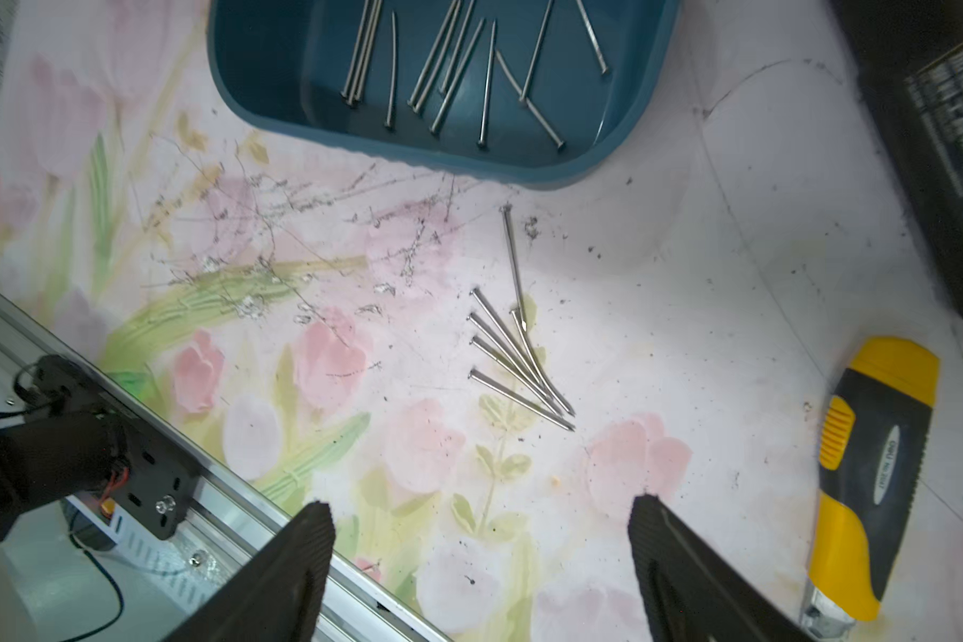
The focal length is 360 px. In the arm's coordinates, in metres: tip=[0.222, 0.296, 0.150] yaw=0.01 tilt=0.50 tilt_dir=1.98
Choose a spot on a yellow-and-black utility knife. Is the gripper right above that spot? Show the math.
Yellow-and-black utility knife: pixel (863, 460)
Going straight down, the gripper lands at: (525, 395)
Error right in the image ~ 0.167 m
Error up in the image ~ -0.016 m
Image right, in the arm's axes = (cos(yaw), sin(yaw)) = (cos(0.01), sin(0.01)) = (1.000, 0.010)
Image up, in the arm's axes = (-sin(yaw), cos(yaw)) = (-0.010, 1.000)
Move = error right * image right + error up * image up = 0.167 * (1.000, 0.010) + (-0.016) * (-0.010, 1.000) = (0.167, -0.014) m
Target = tip + move = (0.222, 0.296) + (0.167, -0.014) = (0.389, 0.282) m
Distance to move = sqrt(0.167**2 + (-0.014)**2) = 0.168 m
Lined up (within 0.02 m)? 0.168 >= 0.02, so no
